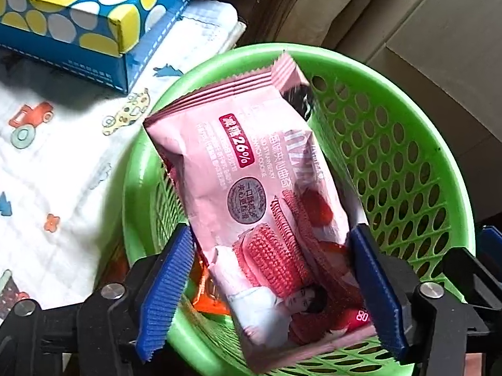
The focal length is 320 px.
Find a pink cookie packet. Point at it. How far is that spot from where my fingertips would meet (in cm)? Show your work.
Where the fingertips would meet: at (269, 232), depth ≈ 13.1 cm
Pink cookie packet: at (238, 146), depth ≈ 12.0 cm
Ahead = object depth - fingertip depth = 12.0 - 13.1 = -1.1 cm
Right of the fingertips ≈ -1.2 cm
Down from the fingertips ≈ -3.6 cm
Straight-line distance = √(ahead² + right² + down²) = √((-1.1)² + (-1.2)² + (-3.6)²) = 4.0 cm
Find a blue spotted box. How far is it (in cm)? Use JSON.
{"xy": [96, 20], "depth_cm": 16.0}
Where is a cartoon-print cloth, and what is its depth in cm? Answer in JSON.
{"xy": [16, 179], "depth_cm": 17.5}
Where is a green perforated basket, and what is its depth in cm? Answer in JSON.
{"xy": [401, 164], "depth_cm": 29.9}
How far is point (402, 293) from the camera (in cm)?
7.6
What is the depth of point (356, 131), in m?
0.32
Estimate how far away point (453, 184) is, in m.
0.25
